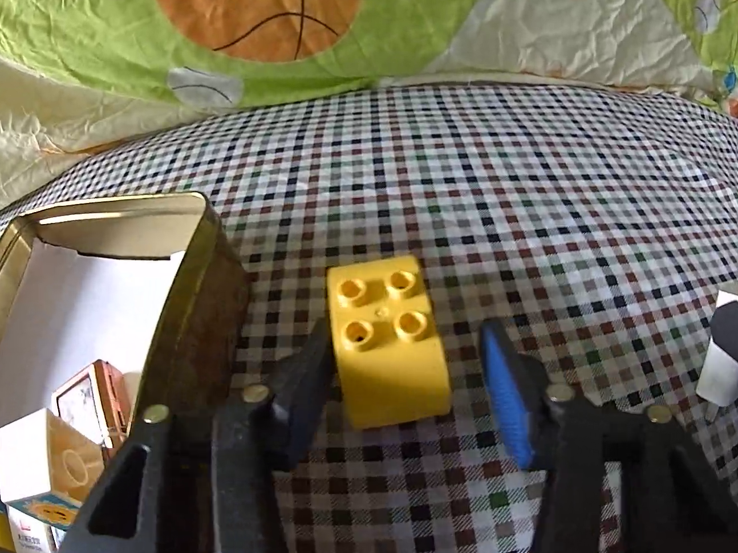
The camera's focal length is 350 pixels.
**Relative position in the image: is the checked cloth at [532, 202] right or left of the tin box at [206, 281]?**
right

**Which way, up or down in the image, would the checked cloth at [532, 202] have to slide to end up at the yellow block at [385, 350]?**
down

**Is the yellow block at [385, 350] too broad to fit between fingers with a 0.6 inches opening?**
Yes

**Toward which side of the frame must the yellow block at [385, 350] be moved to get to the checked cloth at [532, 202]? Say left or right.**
right

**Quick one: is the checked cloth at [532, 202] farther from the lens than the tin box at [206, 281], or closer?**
farther

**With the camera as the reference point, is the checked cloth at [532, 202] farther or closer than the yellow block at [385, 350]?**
farther

